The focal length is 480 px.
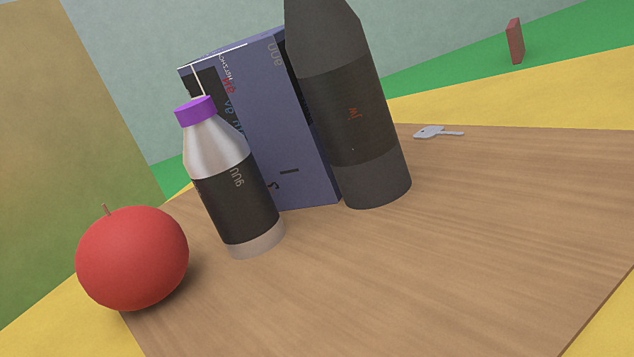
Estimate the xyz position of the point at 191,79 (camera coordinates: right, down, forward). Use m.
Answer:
(-0.108, -0.085, 0.410)

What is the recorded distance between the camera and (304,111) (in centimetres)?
38.8

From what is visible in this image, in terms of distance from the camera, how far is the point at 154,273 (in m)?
0.341

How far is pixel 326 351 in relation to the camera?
25.7cm

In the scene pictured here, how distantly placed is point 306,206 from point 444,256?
0.163 metres

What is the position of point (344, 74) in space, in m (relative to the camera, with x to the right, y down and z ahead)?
(0.020, -0.075, 0.344)

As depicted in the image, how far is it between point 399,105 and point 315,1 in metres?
0.306

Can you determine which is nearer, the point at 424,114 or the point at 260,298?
the point at 260,298

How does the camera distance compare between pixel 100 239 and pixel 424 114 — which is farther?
pixel 424 114

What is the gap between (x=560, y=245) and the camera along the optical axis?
0.265m

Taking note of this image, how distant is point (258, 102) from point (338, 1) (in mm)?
105

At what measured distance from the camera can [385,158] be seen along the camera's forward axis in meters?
0.372

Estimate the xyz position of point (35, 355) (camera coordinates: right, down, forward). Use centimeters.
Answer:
(-22.0, 13.8, 37.4)

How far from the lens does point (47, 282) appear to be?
78.9 centimetres

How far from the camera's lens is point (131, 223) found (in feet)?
1.131

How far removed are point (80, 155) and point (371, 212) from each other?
67.6cm

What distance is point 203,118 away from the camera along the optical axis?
1.160 ft

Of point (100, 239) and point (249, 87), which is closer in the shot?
point (100, 239)

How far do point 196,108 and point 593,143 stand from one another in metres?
0.292

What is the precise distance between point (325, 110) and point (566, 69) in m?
0.316

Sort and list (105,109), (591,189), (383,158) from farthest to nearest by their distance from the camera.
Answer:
(105,109), (383,158), (591,189)

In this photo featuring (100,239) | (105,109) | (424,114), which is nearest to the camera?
(100,239)

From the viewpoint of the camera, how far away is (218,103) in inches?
16.21
